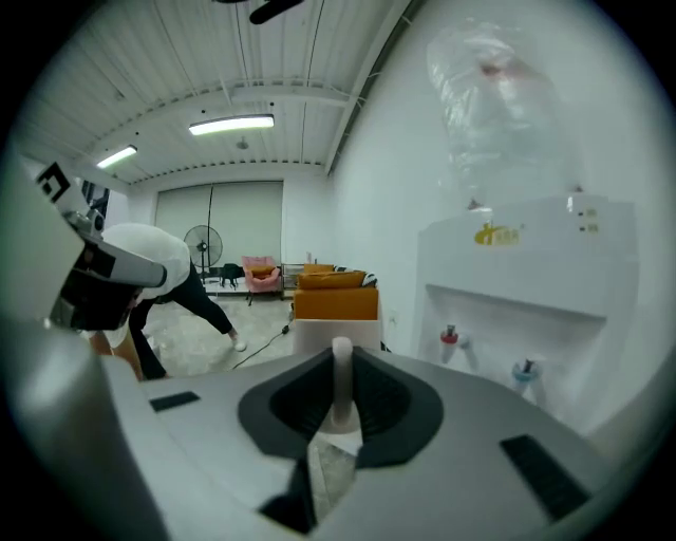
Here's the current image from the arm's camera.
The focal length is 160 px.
[request] From this vantage point, how far off is the red tap at 450,338?
1) 0.07 meters
2) 0.11 meters
3) 0.19 meters
[reply] 3
[request] From this vantage point, how far off is pixel 482,334?
1) 0.18 meters
2) 0.03 meters
3) 0.10 meters
4) 0.05 meters
[reply] 1
[request] From this vantage point, how far off is pixel 229,277?
1) 1.38 meters
2) 6.63 meters
3) 14.55 meters
4) 3.02 meters
[reply] 4
[request] From this vantage point, how far off is pixel 406,284?
1) 1.66 meters
2) 0.95 meters
3) 2.92 meters
[reply] 2
[request] From this vantage point, how far off is pixel 285,201?
1) 3.18 meters
2) 1.67 meters
[reply] 1
[request] From this vantage point, how far off is pixel 298,144?
1) 2.47 meters
2) 4.39 meters
[reply] 1
[request] Give me the depth of pixel 320,131.
1) 2.16 meters
2) 0.21 meters
3) 0.45 meters
4) 0.99 meters
[reply] 1
[request] Give me the depth of pixel 260,171.
1) 3.00 meters
2) 6.00 meters
[reply] 1
